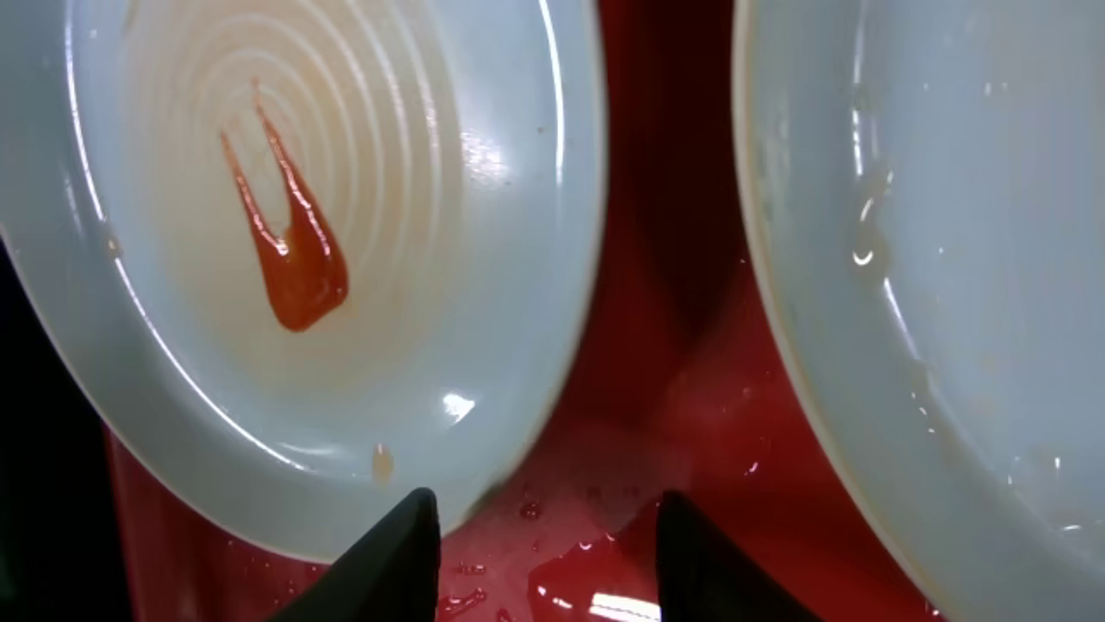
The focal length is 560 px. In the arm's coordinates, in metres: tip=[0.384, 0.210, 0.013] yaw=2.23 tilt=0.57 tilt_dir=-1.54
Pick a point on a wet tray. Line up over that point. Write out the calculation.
Wet tray: pixel (674, 399)
Spot straight below the gripper: (594, 472)
Gap right in the image ≈ 0.016 m
Gap up in the image ≈ 0.018 m
Image right, in the arm's axes = (cos(yaw), sin(yaw)) = (cos(2.23), sin(2.23)) = (-0.612, 0.790)
Image up, in the arm's axes = (-sin(yaw), cos(yaw)) = (-0.790, -0.612)
Move = gap right × image right + gap up × image up = 0.016 × (-0.612, 0.790) + 0.018 × (-0.790, -0.612) = (-0.024, 0.002) m
Target = tip + move = (0.384, 0.210) + (-0.024, 0.002) = (0.360, 0.212) m
Length of the move = √((-0.024)² + 0.002²) = 0.024 m
Already lined up (within 0.02 m)? 0.024 ≥ 0.02, so no
